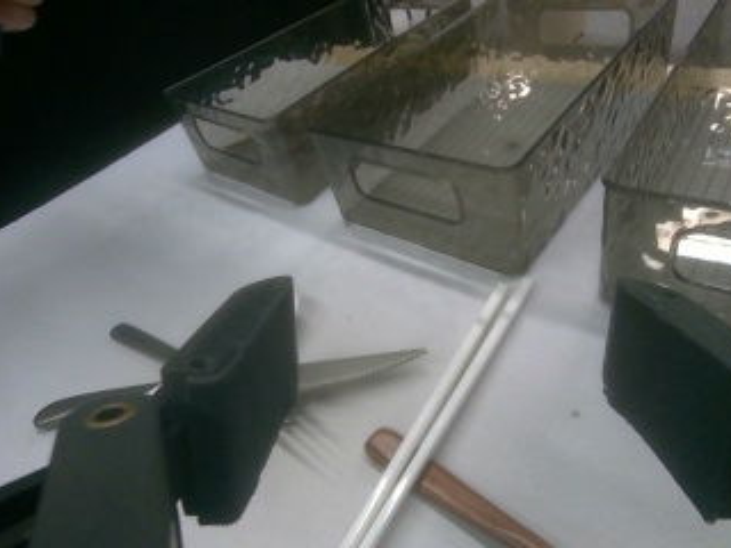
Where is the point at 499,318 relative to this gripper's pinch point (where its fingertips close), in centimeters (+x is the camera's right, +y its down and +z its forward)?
(5.5, 1.8, 15.4)

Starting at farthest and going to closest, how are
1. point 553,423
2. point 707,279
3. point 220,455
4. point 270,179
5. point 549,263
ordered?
1. point 270,179
2. point 549,263
3. point 707,279
4. point 553,423
5. point 220,455

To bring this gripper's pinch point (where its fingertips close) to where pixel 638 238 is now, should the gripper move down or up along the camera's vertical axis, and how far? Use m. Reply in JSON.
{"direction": "up", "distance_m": 0.023}

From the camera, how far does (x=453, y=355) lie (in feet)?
0.85

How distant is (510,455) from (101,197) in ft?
1.50

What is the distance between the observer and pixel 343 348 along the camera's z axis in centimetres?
28.4

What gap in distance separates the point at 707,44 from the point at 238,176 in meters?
0.37

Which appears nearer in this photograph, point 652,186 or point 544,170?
point 544,170

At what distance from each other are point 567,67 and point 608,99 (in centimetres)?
15.9

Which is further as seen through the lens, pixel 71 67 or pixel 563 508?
pixel 71 67

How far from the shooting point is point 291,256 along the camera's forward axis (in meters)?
0.36

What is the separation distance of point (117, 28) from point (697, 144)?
2.067 feet

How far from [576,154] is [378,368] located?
174 millimetres

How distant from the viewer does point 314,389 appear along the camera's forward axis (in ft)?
0.84

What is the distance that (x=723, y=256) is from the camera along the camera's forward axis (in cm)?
25.0

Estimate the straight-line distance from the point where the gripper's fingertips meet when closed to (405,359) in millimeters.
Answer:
146

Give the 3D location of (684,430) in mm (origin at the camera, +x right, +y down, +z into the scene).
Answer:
(50, 25, 74)

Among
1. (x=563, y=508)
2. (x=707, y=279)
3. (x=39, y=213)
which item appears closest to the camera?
(x=563, y=508)

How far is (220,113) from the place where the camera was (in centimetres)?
38.8

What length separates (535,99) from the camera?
1.412ft

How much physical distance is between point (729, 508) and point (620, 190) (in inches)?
6.50

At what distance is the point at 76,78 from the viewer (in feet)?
1.95

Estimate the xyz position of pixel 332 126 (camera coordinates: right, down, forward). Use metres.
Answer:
(-0.022, -0.100, 0.341)

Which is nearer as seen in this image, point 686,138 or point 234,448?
point 234,448

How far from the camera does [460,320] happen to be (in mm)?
276

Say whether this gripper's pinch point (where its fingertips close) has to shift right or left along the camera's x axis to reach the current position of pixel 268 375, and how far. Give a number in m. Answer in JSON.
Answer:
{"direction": "left", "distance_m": 0.034}

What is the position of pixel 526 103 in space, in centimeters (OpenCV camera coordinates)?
(14.2, -15.0, 42.7)
